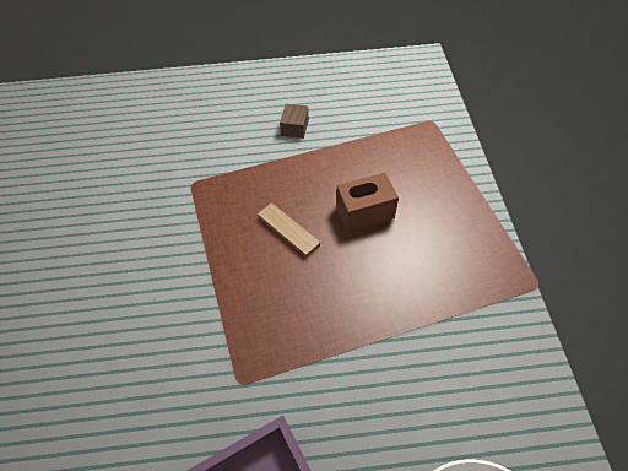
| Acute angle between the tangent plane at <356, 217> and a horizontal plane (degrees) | 90 |
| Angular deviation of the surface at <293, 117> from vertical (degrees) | 89 |
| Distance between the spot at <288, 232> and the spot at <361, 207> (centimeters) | 9 |
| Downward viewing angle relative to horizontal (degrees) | 57 |
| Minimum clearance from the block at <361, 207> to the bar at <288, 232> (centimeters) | 4 |
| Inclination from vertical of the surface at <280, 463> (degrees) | 90 |
